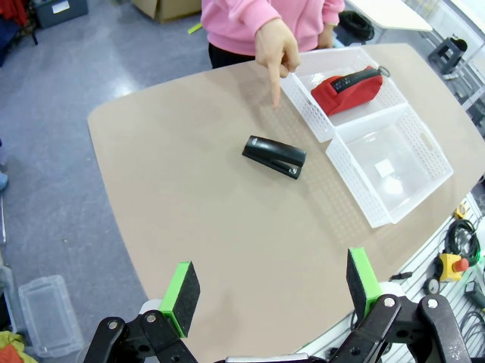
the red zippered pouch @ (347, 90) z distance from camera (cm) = 53.8
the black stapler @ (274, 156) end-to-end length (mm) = 111
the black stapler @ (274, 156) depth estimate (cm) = 50.0
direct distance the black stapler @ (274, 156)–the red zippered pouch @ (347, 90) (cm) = 22.9
